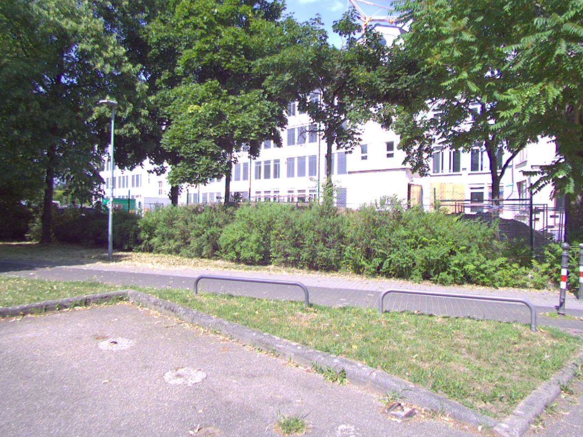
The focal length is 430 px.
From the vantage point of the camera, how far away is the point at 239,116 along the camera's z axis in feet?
41.6

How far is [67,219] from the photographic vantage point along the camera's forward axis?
17.3m

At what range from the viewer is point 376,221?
34.7ft

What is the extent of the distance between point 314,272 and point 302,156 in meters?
46.5

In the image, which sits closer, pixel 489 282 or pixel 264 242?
pixel 489 282

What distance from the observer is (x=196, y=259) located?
40.9 ft

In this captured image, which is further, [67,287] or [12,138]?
[12,138]

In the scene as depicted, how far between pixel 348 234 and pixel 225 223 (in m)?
4.07

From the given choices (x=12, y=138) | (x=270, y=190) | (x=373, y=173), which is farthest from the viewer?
(x=270, y=190)

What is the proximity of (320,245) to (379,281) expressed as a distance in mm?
1704

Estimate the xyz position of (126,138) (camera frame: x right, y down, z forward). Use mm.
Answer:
(-6236, -2921, 15834)

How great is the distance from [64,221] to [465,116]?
49.9 ft

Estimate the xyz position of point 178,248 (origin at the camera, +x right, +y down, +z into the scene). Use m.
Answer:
(-3.58, 0.92, 13.41)

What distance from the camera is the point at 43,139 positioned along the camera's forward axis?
42.8 feet

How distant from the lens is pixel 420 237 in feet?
33.3

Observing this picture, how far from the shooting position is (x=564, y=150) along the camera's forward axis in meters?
9.67

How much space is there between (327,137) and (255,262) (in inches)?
156

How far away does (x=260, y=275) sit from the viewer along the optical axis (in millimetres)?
10185

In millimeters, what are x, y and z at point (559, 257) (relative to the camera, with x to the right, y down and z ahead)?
(5731, 809, 9575)

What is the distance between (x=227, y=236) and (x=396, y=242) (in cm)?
454

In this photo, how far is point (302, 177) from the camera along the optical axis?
56142mm

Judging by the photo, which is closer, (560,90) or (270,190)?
(560,90)

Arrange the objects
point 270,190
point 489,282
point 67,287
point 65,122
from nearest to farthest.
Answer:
point 67,287, point 489,282, point 65,122, point 270,190
